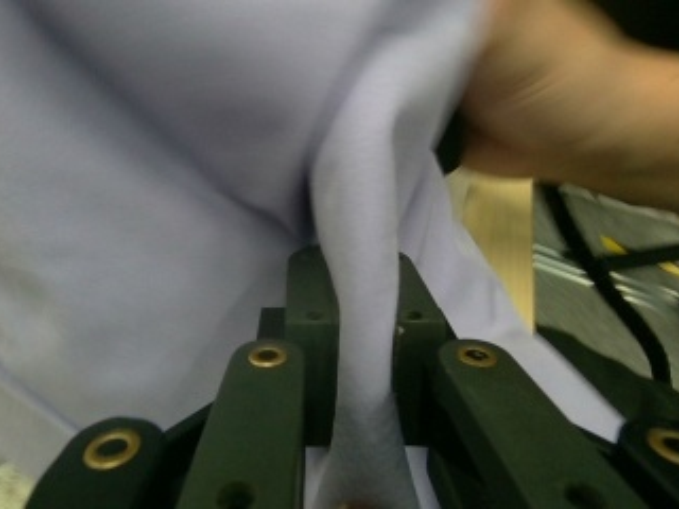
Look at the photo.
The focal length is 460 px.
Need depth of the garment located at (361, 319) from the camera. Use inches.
3.2 in
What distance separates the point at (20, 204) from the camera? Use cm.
9.4 cm
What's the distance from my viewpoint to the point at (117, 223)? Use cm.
10.2 cm
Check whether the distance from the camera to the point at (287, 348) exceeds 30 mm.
Yes
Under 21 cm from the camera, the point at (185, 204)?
Yes
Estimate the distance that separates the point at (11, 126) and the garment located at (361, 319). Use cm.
8.3 cm
